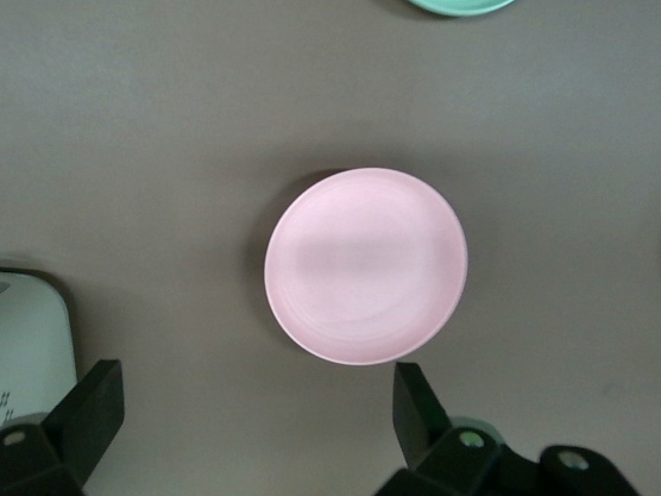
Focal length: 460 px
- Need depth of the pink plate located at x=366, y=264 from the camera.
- 46.3 centimetres
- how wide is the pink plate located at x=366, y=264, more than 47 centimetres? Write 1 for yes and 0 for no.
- 0
